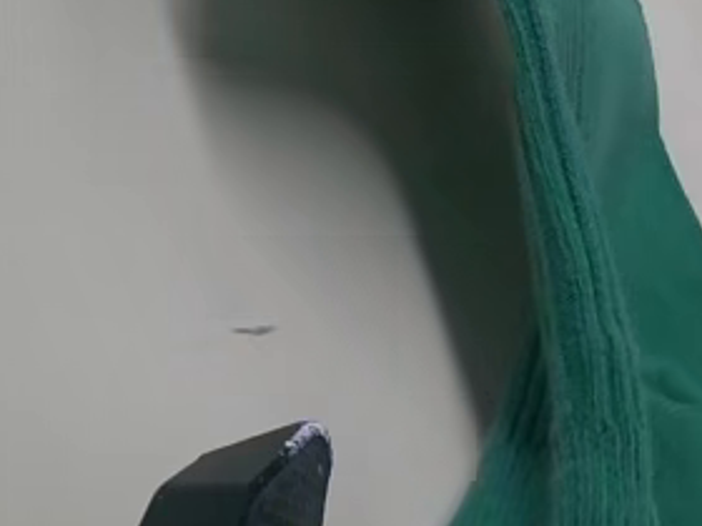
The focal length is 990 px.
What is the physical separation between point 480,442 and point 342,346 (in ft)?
0.083

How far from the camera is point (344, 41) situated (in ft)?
0.570

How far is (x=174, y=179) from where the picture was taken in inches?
6.02

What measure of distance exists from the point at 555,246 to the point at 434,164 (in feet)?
0.163

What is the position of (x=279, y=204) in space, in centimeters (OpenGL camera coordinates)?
(-1.1, 0.9, -15.6)

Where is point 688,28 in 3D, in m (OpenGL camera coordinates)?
(0.072, 0.050, -0.207)

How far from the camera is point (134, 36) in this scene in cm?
16.2

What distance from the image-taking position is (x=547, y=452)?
142mm

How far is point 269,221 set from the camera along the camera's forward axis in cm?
15.5

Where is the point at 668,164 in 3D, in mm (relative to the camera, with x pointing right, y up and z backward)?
(59, 18, -177)

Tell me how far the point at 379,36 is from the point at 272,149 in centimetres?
3.2

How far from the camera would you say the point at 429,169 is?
0.167 metres

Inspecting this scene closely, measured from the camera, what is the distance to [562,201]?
0.401 ft

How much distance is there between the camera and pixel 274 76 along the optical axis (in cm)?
16.6

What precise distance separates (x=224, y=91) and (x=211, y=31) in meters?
0.011

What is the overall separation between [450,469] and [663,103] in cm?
9.4

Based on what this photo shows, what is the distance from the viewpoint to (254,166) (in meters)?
0.158

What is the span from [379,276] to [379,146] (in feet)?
0.078
